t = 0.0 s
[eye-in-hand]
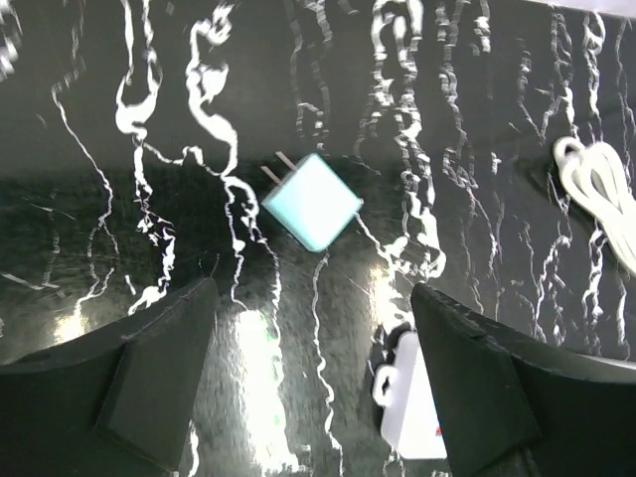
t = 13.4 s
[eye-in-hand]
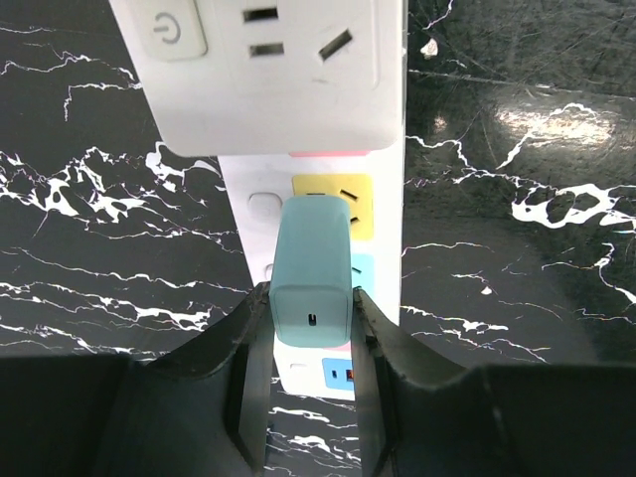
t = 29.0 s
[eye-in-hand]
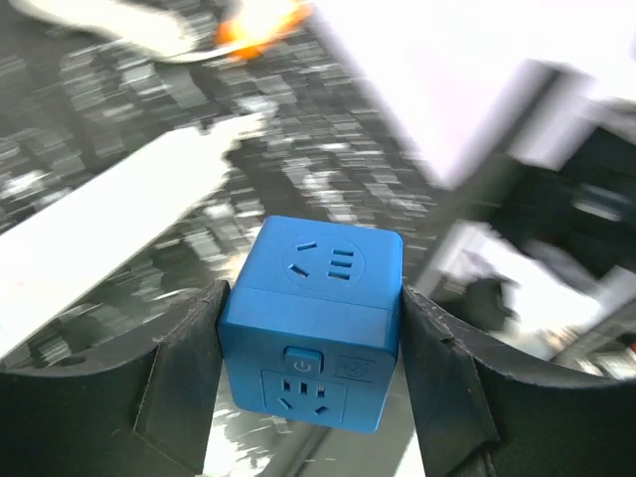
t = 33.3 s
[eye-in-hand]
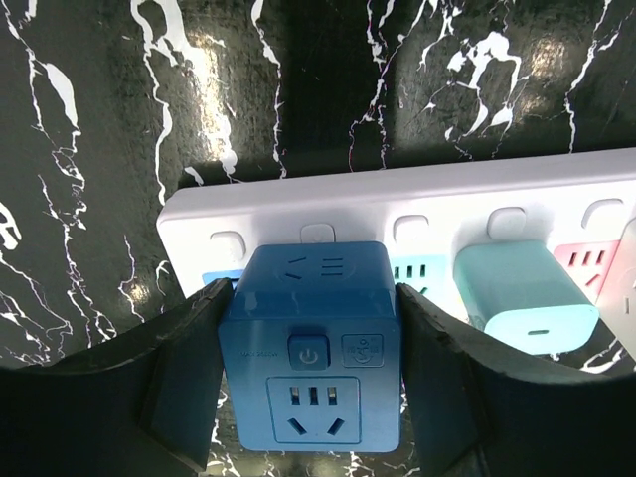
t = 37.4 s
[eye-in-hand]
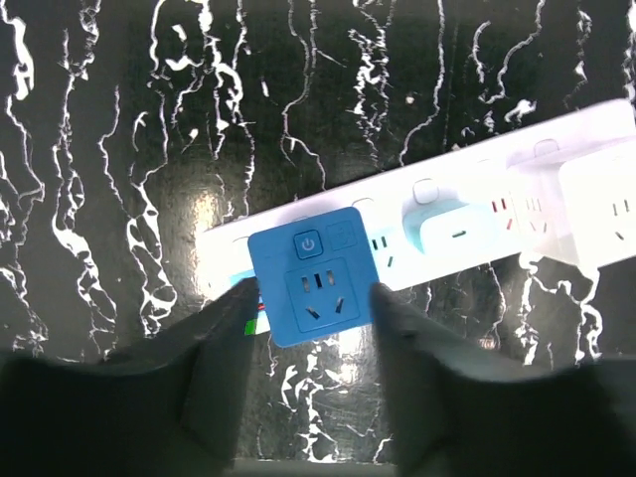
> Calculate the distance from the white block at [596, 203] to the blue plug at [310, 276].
Approximately 15.1 centimetres.
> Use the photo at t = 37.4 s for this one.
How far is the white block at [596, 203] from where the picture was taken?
Approximately 19.6 centimetres.
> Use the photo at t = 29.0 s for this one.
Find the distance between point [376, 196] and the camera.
Approximately 67.4 centimetres.
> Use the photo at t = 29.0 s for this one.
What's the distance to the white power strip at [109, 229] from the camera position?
Approximately 39.3 centimetres.
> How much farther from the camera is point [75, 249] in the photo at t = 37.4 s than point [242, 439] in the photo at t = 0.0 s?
4.5 centimetres.
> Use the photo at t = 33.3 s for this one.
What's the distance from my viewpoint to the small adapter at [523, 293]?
Approximately 14.7 centimetres.
